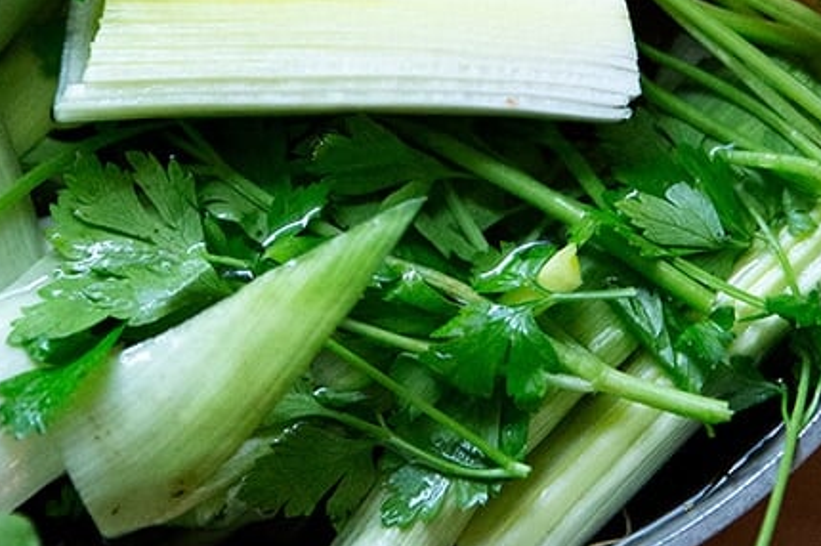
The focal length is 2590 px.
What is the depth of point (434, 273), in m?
0.48
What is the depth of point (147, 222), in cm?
47.5
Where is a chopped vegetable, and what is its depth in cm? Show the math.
Position in the image: (344, 23)
Edges: (71, 20), (629, 27)
Apparent size = √((629 - 71)² + (27 - 20)²) = 558 px
Real size ≈ 10.4 cm
Distance from the camera = focal length × real size / apparent size = 2590 × 10.4 / 558 = 48.3 cm
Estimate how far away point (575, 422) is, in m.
0.49
